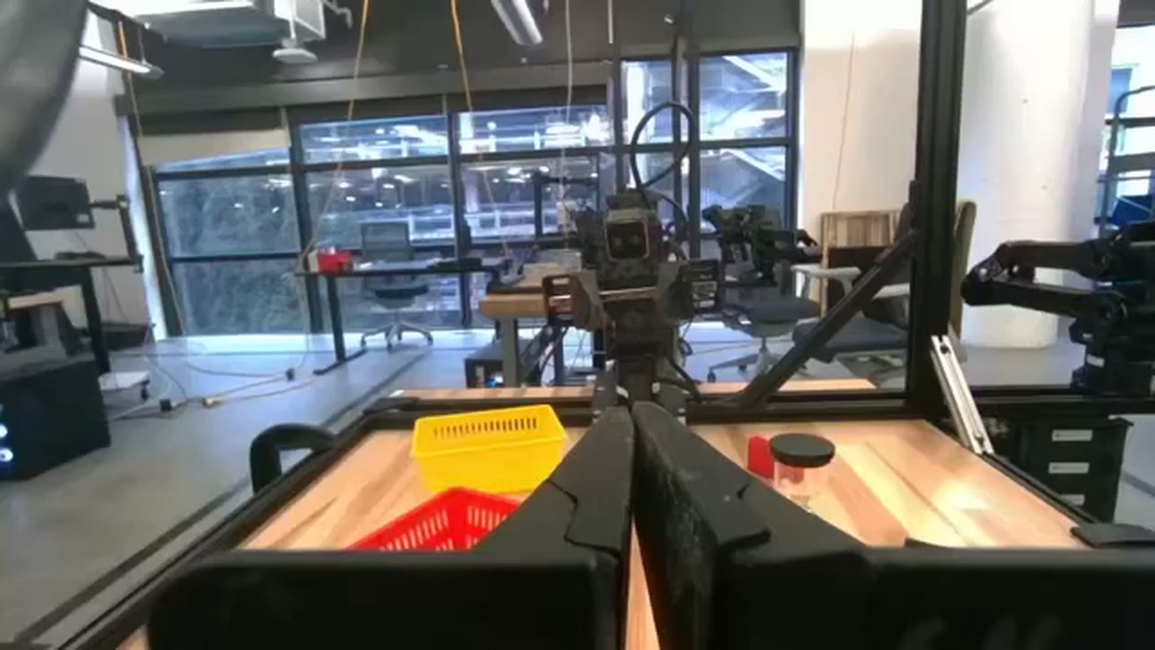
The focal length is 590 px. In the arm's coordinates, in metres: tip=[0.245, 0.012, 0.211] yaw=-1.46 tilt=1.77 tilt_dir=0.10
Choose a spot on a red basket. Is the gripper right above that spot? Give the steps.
Red basket: pixel (446, 524)
Spot straight below the gripper: below the picture
Offset right in the picture ≈ -0.127 m
Offset up in the picture ≈ 0.333 m
Picture right, in the arm's axes = (cos(yaw), sin(yaw)) = (cos(-1.46), sin(-1.46)) = (0.111, -0.994)
Picture up, in the arm's axes = (-sin(yaw), cos(yaw)) = (0.994, 0.111)
Move = offset right * picture right + offset up * picture up = -0.127 * (0.111, -0.994) + 0.333 * (0.994, 0.111) = (0.317, 0.163) m
Target = tip + move = (0.245, 0.012) + (0.317, 0.163) = (0.562, 0.175) m
Length of the move = sqrt(0.317^2 + 0.163^2) = 0.356 m
Lined up (within 0.02 m)? 0.356 >= 0.02, so no
